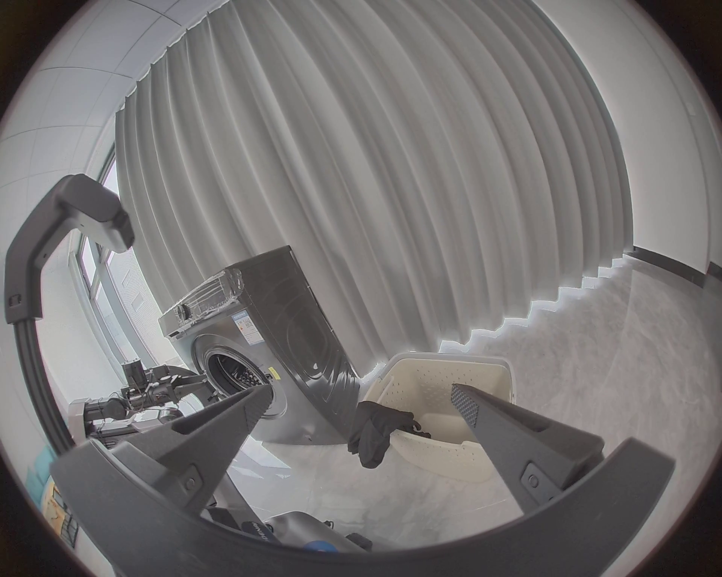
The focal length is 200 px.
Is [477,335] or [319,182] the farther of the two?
[477,335]

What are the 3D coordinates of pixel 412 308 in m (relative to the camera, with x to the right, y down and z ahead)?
(0.253, 0.101, 0.944)

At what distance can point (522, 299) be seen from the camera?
0.868m

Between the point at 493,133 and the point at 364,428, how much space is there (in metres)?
1.190

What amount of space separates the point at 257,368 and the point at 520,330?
49.47 inches

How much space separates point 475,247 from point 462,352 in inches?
21.71

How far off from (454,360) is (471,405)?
20.59 inches

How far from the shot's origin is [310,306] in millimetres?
843

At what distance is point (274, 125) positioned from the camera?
698 millimetres

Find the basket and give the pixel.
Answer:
[481,461]

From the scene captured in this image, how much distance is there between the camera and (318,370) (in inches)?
28.38

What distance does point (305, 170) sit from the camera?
726 millimetres

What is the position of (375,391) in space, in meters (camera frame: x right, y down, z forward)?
(0.041, 0.313, 0.547)

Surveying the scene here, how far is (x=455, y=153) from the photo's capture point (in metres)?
0.671

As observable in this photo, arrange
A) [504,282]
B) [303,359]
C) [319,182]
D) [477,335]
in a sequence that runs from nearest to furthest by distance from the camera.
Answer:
1. [303,359]
2. [319,182]
3. [504,282]
4. [477,335]

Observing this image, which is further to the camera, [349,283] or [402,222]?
[349,283]

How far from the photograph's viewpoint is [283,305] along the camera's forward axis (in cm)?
66.0

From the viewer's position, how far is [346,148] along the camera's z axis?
71.1 cm
